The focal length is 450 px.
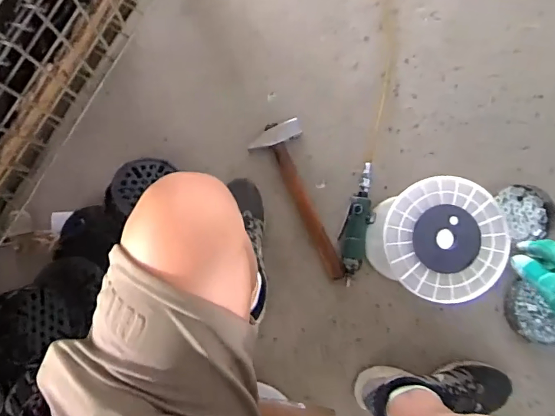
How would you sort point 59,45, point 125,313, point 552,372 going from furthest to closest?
point 552,372, point 59,45, point 125,313

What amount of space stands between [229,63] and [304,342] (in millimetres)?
580

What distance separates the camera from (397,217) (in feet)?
2.284

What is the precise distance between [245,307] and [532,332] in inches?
25.16

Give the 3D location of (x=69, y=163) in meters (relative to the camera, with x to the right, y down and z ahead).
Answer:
(-0.408, -0.087, 0.887)

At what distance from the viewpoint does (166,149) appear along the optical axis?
920 millimetres

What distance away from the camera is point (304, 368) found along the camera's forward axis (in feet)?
2.884

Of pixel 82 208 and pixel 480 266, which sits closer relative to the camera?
pixel 480 266

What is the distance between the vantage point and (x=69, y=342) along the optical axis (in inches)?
18.08

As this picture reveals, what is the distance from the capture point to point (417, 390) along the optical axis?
77.3 cm

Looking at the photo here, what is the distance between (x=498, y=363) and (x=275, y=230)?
50.8 cm

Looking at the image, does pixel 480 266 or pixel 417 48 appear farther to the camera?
pixel 417 48

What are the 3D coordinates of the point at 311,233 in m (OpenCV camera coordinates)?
(0.068, 0.050, 0.899)

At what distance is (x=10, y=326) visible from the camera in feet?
2.382

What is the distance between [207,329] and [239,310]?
0.047 m

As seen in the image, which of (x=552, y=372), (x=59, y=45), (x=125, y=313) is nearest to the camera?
(x=125, y=313)

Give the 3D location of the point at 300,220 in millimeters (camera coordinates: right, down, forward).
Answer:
(45, 24, 881)

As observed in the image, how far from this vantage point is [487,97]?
0.903m

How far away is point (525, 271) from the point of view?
533mm

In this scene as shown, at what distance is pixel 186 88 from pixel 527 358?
2.809 feet

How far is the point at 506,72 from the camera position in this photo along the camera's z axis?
0.891 metres

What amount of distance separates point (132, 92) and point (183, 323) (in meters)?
0.645

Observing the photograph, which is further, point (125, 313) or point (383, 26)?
point (383, 26)
